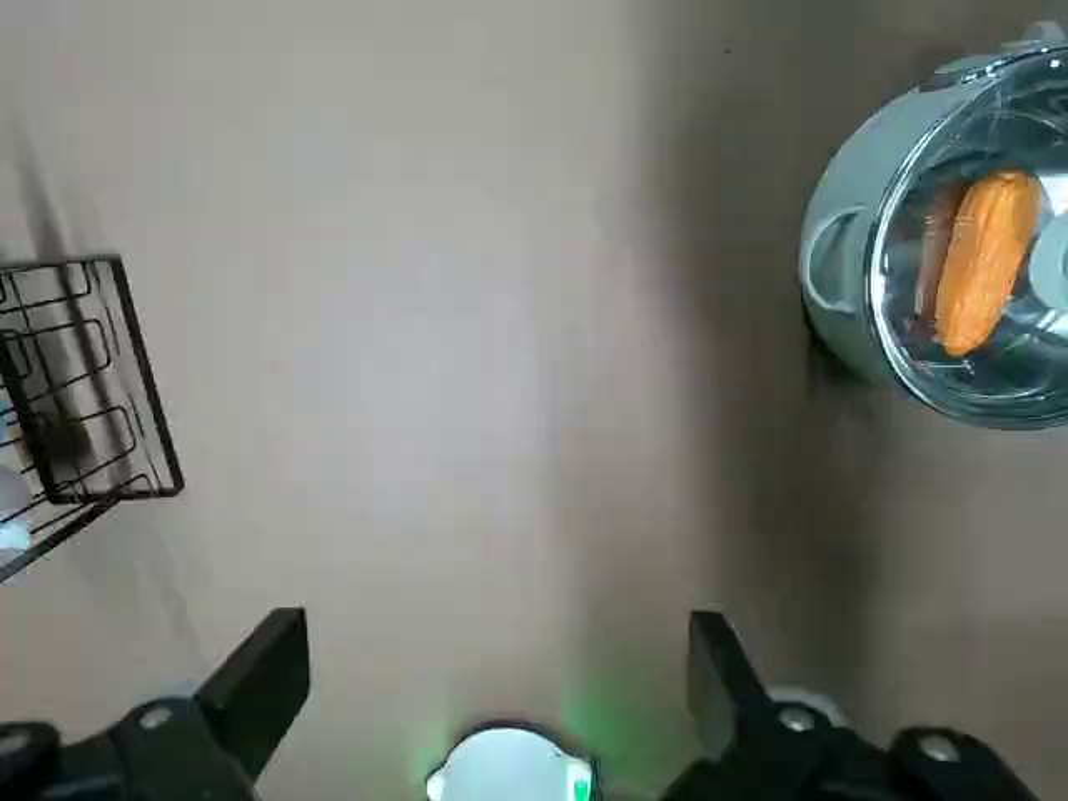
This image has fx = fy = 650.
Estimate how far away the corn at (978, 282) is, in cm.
46.0
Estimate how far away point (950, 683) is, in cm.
67.7
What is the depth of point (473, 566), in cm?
64.9
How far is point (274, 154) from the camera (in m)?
0.533
